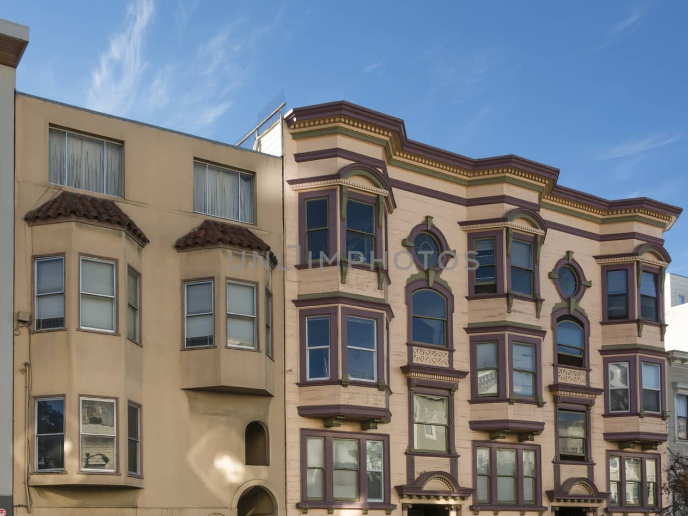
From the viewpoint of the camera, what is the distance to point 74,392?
1012 inches

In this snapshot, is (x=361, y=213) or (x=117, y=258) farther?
(x=361, y=213)

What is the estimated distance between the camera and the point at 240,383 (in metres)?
28.8

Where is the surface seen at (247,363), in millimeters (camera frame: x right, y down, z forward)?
(-2561, 2793, 29129)

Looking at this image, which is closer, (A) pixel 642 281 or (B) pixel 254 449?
(B) pixel 254 449

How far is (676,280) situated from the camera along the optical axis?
2919 inches

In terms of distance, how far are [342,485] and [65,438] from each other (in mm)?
9034

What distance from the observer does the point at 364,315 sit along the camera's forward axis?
31.8 m

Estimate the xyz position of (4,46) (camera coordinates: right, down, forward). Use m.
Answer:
(-8.25, -5.14, 26.70)

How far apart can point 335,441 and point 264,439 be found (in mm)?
2318

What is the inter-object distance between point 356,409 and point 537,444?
8455mm

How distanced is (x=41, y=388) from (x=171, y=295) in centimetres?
478

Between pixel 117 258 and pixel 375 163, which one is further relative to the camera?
pixel 375 163

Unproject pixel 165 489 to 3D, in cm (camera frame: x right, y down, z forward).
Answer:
(-456, 590, 2797)

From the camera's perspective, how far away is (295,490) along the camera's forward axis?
100 feet

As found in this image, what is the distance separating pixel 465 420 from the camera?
1371 inches

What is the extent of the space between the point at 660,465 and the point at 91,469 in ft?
76.6

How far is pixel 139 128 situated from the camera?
2974 cm

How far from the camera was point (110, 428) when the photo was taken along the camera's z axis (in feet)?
86.1

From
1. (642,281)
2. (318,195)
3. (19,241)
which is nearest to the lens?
(19,241)

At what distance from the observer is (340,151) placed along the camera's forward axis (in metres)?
32.4

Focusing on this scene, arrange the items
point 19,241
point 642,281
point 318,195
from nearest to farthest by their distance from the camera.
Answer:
point 19,241 < point 318,195 < point 642,281

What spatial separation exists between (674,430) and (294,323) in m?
18.8
